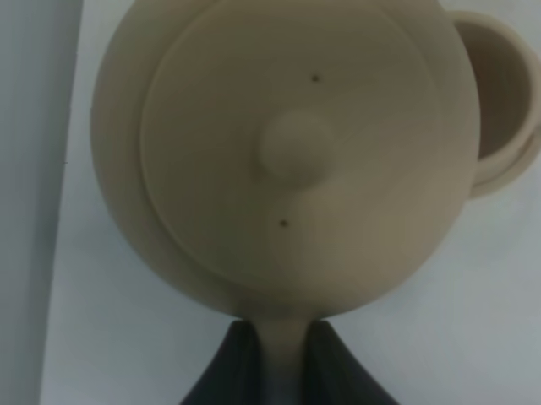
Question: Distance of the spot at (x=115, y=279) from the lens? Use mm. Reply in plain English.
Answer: From the viewpoint of this photo, the spot at (x=115, y=279) is 271 mm away.

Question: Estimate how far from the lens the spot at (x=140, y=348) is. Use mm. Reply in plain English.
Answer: From the viewpoint of this photo, the spot at (x=140, y=348) is 267 mm away.

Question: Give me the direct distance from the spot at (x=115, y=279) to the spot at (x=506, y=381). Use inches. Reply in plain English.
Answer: The spot at (x=506, y=381) lies at a distance from the spot at (x=115, y=279) of about 7.6 in.

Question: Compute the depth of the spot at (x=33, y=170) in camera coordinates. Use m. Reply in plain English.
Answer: The distance from the camera to the spot at (x=33, y=170) is 0.277 m.

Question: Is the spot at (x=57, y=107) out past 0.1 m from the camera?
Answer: yes

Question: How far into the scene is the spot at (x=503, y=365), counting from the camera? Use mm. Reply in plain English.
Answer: The depth of the spot at (x=503, y=365) is 215 mm.

